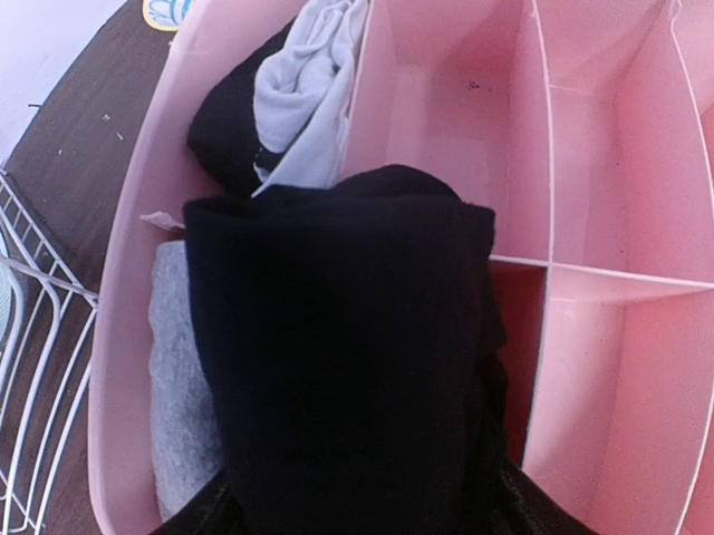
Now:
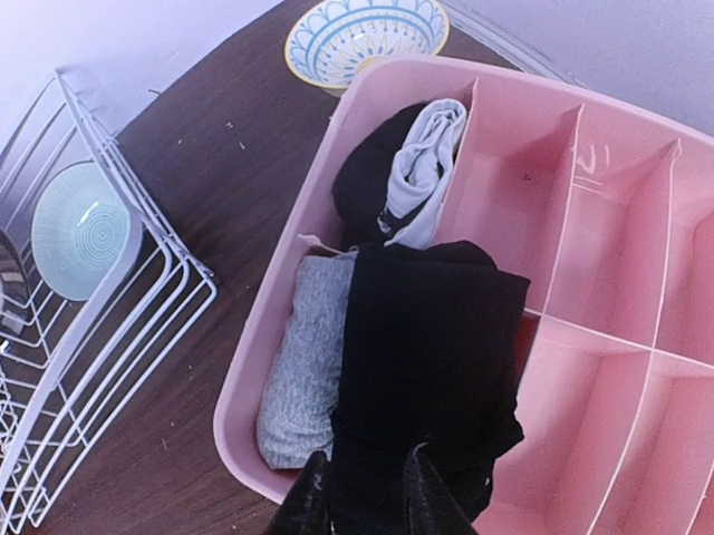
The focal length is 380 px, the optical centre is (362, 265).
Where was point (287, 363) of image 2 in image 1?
[156, 418]
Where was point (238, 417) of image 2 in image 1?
[124, 498]
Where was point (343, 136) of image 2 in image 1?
[193, 65]
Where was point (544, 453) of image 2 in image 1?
[573, 451]
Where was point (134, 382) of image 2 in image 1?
[58, 444]
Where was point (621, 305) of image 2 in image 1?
[640, 231]
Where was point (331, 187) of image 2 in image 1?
[186, 138]
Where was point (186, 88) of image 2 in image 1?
[65, 91]
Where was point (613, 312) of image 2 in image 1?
[627, 243]
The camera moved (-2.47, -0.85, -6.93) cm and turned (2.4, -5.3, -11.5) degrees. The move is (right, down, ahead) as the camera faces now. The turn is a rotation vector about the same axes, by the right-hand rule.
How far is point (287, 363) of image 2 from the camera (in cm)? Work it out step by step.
Same point in image 1: (156, 418)
Lens distortion: too large to triangulate
Depth ≈ 16.5 cm
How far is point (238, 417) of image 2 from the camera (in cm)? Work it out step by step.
Same point in image 1: (124, 498)
Lens distortion: too large to triangulate
Depth ≈ 16.6 cm
